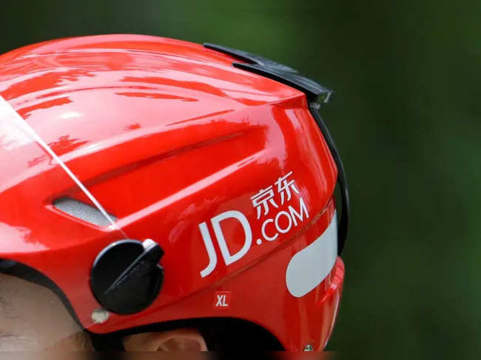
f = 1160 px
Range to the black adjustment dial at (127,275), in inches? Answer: The camera is 28.0 in from the black adjustment dial at (127,275).
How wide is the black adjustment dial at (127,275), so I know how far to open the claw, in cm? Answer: It's about 5.1 cm across.
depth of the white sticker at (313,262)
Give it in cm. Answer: It's about 80.6 cm away.
